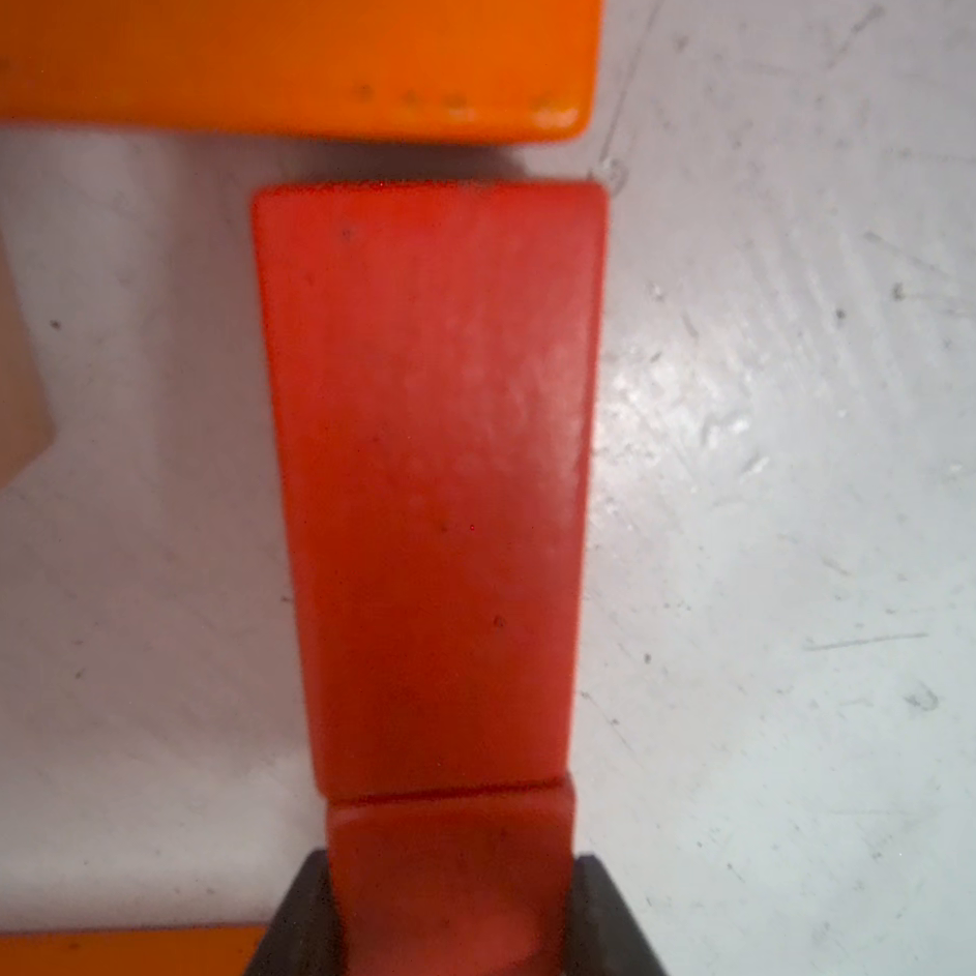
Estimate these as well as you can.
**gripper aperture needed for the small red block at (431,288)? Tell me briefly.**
Somewhere near 28 millimetres.

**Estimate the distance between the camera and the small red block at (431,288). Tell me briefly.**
Around 58 millimetres.

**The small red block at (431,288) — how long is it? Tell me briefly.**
Roughly 58 millimetres.

